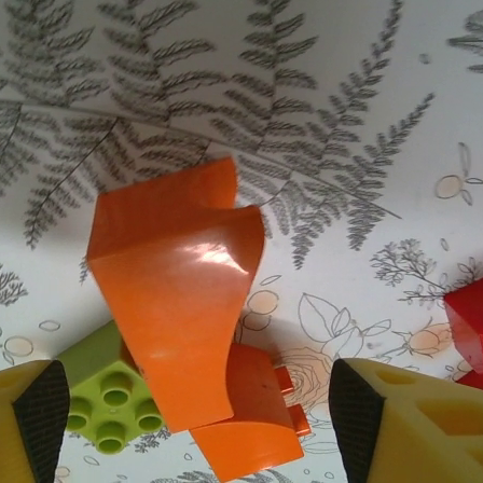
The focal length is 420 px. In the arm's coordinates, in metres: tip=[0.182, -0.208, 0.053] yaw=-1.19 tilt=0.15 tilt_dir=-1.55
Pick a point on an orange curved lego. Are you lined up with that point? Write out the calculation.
Orange curved lego: at (170, 289)
Going straight down, the gripper lands at: (192, 348)
Gap right in the picture ≈ -0.005 m
Gap up in the picture ≈ 0.018 m
Picture right, in the arm's axes = (cos(yaw), sin(yaw)) = (cos(-1.19), sin(-1.19)) = (0.372, -0.928)
Picture up, in the arm's axes = (-sin(yaw), cos(yaw)) = (0.928, 0.372)
Move = gap right * picture right + gap up * picture up = -0.005 * (0.372, -0.928) + 0.018 * (0.928, 0.372) = (0.015, 0.011) m
New position = tip + move = (0.182, -0.208) + (0.015, 0.011) = (0.197, -0.197) m
Length of the move = sqrt(0.015^2 + 0.011^2) = 0.019 m
Lined up (within 0.02 m)? 0.019 < 0.02, so yes
